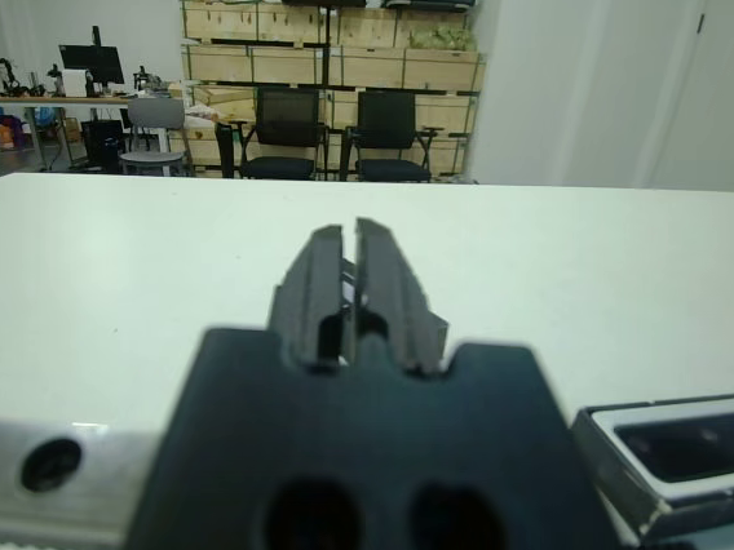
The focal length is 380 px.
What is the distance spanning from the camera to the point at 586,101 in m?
2.262

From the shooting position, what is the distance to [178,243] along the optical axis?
405mm

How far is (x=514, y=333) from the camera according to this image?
298 mm

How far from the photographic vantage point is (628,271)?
406 mm

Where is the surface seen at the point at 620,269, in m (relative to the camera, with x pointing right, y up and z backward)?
(0.263, 0.006, -0.408)

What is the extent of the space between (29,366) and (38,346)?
20 mm

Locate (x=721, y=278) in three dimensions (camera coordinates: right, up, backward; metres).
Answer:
(0.366, -0.003, -0.405)

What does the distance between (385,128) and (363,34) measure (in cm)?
94.0

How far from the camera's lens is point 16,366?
0.767ft

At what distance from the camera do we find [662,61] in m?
1.900

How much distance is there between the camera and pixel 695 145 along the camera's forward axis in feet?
5.814

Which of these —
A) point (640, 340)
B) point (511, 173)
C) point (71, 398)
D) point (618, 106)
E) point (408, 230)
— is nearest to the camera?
point (71, 398)

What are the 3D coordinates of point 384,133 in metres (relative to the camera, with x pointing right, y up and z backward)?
(0.136, 1.112, -2.975)

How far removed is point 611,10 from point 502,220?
2.305m

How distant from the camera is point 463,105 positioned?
124.73 inches

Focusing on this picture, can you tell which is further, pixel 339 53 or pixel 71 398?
pixel 339 53

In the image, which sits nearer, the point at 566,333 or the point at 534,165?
the point at 566,333

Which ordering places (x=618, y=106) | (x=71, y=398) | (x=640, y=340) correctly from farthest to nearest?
1. (x=618, y=106)
2. (x=640, y=340)
3. (x=71, y=398)

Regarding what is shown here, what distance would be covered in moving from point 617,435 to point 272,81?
375.6 centimetres

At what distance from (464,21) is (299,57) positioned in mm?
1407

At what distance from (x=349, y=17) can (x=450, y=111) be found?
115.8 cm

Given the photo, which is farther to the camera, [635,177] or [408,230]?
[635,177]

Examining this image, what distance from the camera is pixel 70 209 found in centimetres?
47.4
